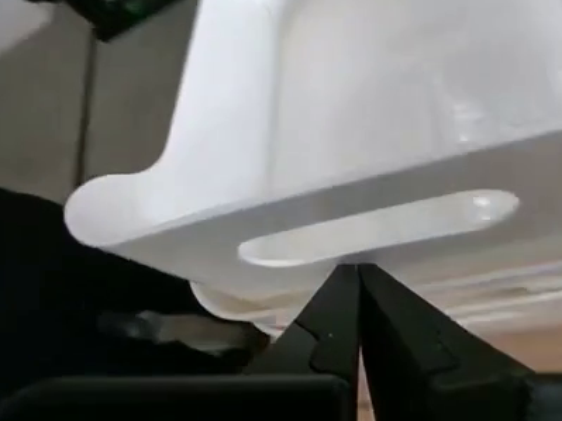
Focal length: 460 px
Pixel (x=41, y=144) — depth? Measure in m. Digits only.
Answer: 2.46
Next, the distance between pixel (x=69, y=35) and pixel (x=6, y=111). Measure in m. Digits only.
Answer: 0.60
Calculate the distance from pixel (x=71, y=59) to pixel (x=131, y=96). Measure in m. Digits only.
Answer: 0.66
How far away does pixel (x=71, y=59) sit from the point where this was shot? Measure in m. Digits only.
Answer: 2.53
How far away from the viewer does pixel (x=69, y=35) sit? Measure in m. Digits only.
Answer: 2.62
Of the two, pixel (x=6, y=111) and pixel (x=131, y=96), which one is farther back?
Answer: pixel (x=6, y=111)
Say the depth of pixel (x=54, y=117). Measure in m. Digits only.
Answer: 2.46
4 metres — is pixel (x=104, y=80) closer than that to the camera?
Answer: Yep.
